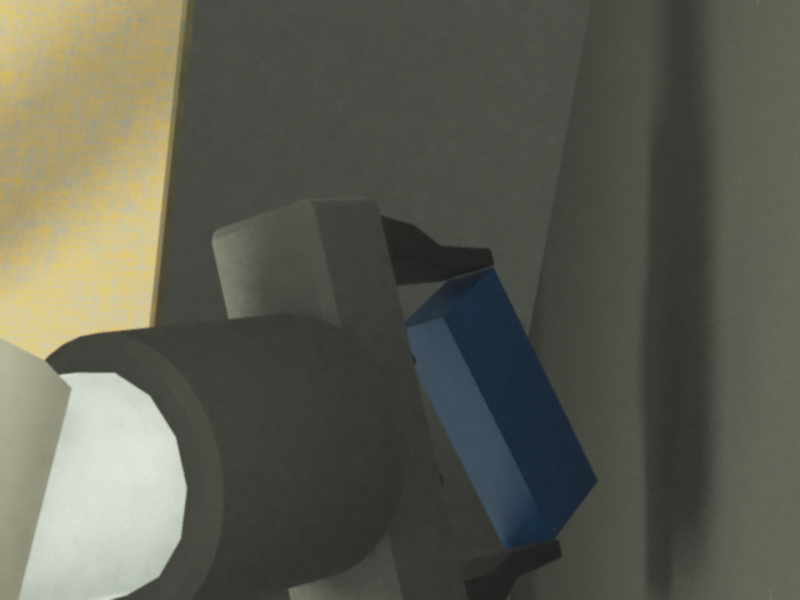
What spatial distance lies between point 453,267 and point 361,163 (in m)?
1.059

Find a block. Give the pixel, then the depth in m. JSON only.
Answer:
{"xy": [499, 409], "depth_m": 0.603}

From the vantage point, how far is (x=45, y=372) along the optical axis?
42.4 cm

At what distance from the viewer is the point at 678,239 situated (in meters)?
0.623

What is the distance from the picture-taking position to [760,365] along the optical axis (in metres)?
0.464

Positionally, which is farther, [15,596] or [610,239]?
[610,239]

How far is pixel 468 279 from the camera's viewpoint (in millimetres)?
618

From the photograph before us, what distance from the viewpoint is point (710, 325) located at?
0.546 metres

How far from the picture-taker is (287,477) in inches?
18.93

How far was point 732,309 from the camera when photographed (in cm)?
50.9

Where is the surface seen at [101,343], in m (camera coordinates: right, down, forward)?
(-0.071, 0.010, 0.480)

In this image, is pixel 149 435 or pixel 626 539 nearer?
pixel 149 435

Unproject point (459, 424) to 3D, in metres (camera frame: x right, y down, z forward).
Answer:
(0.018, 0.037, 0.606)

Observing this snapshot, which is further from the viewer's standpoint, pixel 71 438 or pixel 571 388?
pixel 571 388

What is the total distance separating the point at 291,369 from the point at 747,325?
0.366ft

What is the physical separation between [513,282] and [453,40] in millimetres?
226

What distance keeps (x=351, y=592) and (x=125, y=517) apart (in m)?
0.103

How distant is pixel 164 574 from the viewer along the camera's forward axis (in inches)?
18.55
